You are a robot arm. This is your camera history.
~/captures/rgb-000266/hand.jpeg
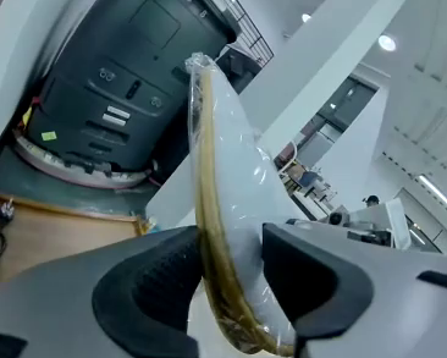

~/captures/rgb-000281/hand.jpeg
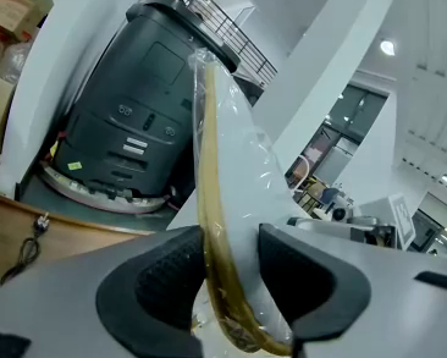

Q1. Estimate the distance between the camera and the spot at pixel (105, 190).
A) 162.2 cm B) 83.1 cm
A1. B) 83.1 cm

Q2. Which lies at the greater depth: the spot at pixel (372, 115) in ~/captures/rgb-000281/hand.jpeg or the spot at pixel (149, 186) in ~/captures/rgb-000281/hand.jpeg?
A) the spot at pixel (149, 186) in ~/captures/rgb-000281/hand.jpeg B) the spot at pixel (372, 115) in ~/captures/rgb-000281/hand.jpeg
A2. B) the spot at pixel (372, 115) in ~/captures/rgb-000281/hand.jpeg

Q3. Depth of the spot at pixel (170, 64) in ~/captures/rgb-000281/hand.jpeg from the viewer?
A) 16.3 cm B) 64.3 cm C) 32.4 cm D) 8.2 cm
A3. B) 64.3 cm

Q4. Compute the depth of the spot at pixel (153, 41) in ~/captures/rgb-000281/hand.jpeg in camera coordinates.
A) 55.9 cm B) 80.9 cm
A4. A) 55.9 cm

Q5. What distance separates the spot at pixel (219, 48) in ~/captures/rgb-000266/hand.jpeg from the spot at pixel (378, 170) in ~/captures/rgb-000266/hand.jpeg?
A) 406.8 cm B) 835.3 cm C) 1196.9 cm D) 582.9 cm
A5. D) 582.9 cm

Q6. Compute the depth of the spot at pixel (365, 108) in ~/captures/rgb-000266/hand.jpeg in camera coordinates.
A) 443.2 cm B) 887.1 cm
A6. A) 443.2 cm

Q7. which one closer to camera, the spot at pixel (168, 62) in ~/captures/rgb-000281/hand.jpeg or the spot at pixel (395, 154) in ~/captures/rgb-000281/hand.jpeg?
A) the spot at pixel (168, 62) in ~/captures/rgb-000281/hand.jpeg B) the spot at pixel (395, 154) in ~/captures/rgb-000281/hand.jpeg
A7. A) the spot at pixel (168, 62) in ~/captures/rgb-000281/hand.jpeg

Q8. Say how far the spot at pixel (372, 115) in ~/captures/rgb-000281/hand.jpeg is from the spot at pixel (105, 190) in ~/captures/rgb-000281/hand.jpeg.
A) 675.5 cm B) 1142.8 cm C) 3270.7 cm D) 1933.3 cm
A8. A) 675.5 cm

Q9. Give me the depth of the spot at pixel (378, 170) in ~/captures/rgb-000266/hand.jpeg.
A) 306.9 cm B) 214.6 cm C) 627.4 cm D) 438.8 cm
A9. D) 438.8 cm

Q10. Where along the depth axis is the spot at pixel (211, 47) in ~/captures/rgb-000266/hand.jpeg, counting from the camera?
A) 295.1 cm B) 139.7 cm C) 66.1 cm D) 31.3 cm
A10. C) 66.1 cm

